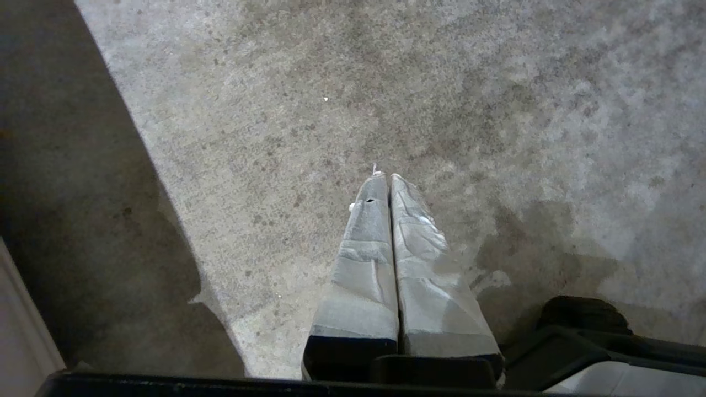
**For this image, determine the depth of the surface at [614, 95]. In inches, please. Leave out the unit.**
20.9

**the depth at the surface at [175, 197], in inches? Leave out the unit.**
21.0

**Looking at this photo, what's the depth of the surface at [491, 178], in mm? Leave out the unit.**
537

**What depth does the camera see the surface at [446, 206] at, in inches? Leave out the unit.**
21.2

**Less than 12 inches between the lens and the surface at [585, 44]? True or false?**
False.

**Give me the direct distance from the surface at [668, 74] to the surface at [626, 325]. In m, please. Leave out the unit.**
0.378

